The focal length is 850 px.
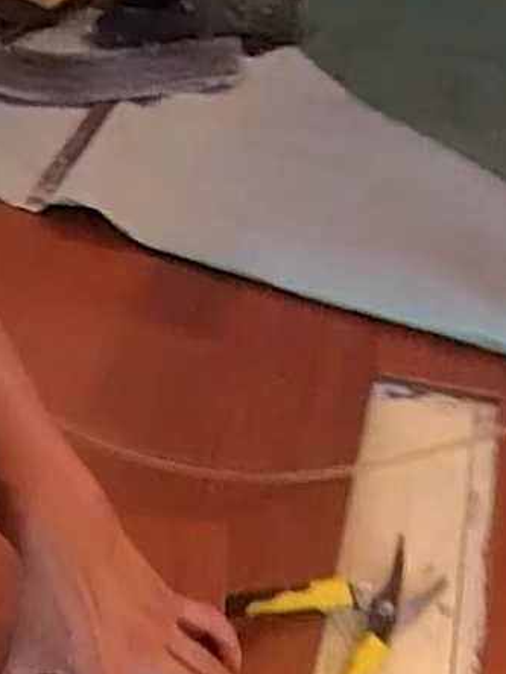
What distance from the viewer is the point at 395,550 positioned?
0.715 meters

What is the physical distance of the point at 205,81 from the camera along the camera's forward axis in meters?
1.291

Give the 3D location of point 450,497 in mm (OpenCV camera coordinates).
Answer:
(176, 144, 772)

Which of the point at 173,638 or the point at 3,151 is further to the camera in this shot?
the point at 3,151

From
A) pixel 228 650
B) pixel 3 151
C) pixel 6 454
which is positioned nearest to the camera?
pixel 6 454

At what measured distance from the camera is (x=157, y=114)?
4.084 feet

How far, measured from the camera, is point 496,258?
44.34 inches

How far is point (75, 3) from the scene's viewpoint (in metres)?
1.382

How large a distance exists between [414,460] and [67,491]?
1.280 ft

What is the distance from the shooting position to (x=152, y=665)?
495 millimetres

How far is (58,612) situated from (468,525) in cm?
41.5

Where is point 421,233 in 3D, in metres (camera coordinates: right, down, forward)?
(0.219, -0.133, 1.180)

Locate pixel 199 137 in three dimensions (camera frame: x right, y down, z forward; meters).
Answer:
(-0.079, -0.283, 1.268)

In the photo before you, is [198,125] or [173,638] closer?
[173,638]

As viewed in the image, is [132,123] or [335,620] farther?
[132,123]

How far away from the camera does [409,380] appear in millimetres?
894

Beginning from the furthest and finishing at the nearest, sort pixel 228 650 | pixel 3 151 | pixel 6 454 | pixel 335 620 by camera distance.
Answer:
pixel 3 151 > pixel 335 620 > pixel 228 650 > pixel 6 454

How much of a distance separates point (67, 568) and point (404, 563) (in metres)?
0.330

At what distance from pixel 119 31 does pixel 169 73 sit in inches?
4.85

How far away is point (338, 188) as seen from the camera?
124.9 centimetres

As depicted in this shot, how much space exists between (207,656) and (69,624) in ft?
0.315

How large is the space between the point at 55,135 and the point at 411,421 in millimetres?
708

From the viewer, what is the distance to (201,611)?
0.532 meters
